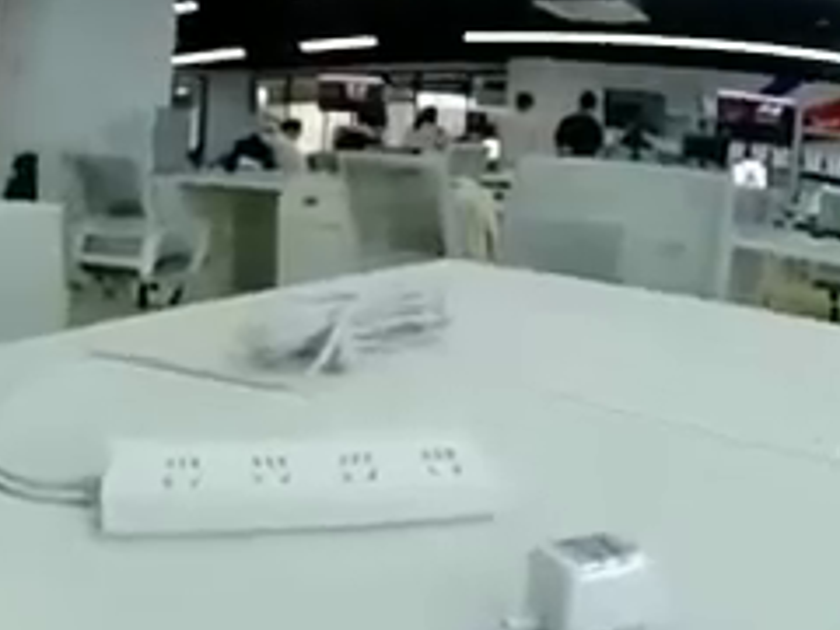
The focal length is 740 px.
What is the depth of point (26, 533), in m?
0.334
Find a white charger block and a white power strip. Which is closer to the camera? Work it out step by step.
White charger block: at (596, 575), depth ≈ 27.7 cm
White power strip: at (379, 477), depth ≈ 38.1 cm
Depths: 27.7 < 38.1
Closer: white charger block
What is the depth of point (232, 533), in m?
0.360
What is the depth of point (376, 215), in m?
2.381
